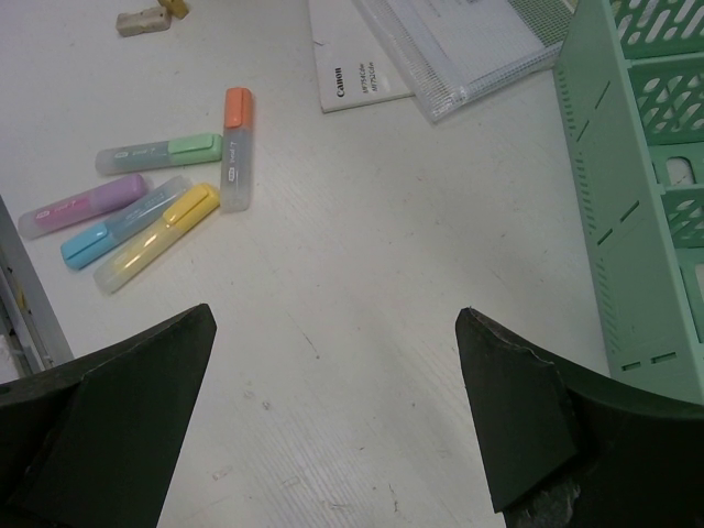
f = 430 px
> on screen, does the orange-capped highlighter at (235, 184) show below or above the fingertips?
above
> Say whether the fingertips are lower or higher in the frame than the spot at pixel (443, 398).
higher
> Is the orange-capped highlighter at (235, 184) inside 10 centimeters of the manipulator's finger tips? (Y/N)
N
